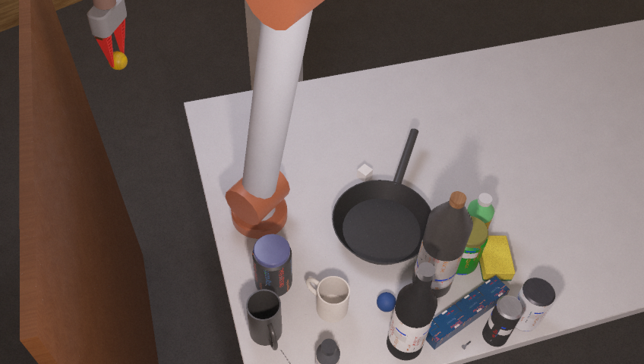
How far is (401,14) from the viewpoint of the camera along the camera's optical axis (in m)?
3.21

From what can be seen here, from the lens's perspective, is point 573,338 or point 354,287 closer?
point 354,287

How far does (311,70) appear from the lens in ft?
9.59

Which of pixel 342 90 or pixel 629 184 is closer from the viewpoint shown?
pixel 629 184

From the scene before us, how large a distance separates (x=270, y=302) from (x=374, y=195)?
0.41 meters

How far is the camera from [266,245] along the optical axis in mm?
1317

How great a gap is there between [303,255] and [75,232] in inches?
20.60

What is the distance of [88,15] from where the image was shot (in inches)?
52.20

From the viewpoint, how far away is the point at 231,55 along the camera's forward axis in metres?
2.97

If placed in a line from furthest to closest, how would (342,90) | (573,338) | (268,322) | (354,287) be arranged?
(573,338)
(342,90)
(354,287)
(268,322)

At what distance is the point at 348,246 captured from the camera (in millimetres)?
1459

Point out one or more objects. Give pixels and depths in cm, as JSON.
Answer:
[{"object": "bottle", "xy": [412, 315], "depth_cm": 116.6}]

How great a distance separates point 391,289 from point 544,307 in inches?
12.78

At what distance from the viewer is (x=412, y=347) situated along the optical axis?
126.4 cm

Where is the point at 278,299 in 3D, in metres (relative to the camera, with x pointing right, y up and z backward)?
(-0.087, -0.234, -1.265)

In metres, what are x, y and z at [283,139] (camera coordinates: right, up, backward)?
(-0.076, 0.083, -1.248)

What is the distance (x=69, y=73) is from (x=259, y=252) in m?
0.62

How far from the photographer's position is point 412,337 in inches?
48.24
